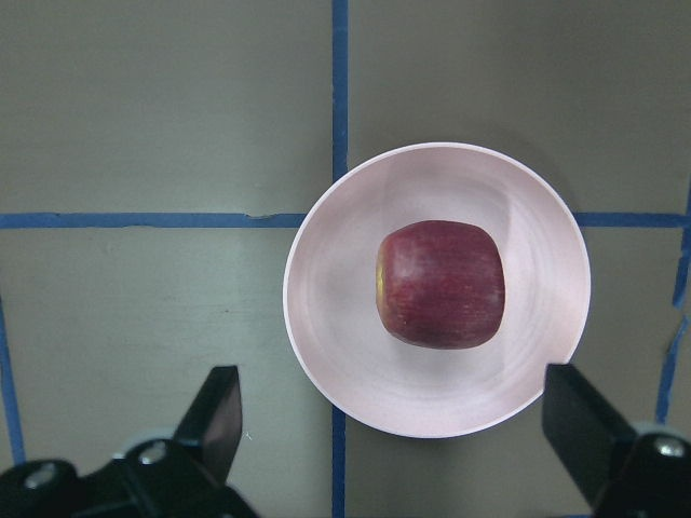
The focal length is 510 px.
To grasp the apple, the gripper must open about seventy-one millimetres.
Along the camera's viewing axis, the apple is two hundred sixty-five millimetres out.
